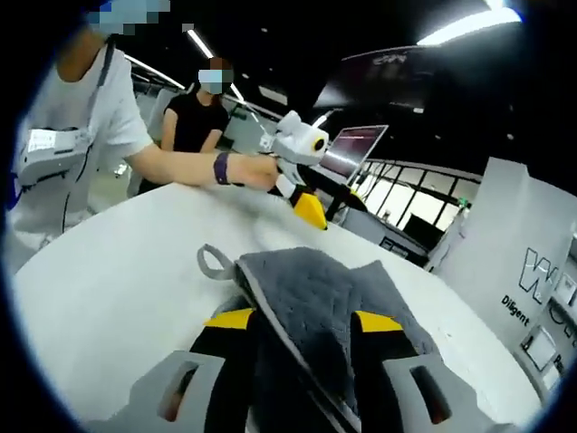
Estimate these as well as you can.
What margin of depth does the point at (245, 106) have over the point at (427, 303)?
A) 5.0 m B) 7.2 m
A)

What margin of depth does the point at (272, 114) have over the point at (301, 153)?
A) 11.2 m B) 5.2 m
B)

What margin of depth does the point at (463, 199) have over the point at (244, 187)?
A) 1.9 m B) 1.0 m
A)

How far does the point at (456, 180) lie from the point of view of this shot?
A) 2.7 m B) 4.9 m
A)

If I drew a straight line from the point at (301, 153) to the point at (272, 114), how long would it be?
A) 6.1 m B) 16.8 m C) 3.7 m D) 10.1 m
A)

